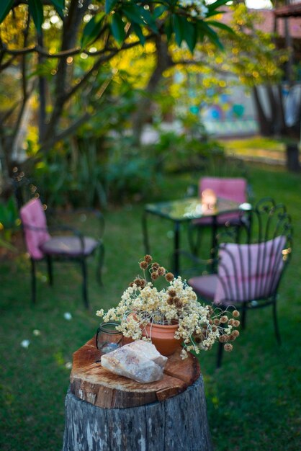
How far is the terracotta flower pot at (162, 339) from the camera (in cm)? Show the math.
Edges: (142, 329), (181, 344)
Actual size: about 17.9 cm
Apparent size = sqrt((181 - 142)^2 + (344 - 329)^2) = 42 px
Focal length: about 500 px
Depth = focal length * actual size / apparent size = 500 * 17.9 / 42 = 213.1 cm
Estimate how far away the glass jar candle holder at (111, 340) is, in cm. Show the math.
Edges: (104, 322), (104, 354)
Actual size: about 13.8 cm
Apparent size = 354 - 322 = 32 px
Depth = focal length * actual size / apparent size = 500 * 13.8 / 32 = 215.6 cm
